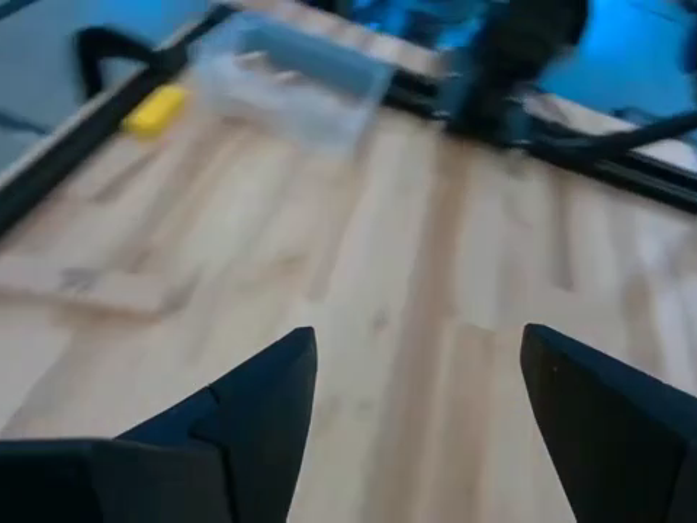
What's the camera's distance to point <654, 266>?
51.9 centimetres.
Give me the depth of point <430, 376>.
37.5 centimetres.
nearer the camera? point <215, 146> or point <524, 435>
Point <524, 435>.
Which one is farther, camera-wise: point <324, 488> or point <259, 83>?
Point <259, 83>.
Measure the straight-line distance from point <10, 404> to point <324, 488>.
20.6 centimetres.
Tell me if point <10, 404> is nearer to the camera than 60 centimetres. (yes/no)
Yes.
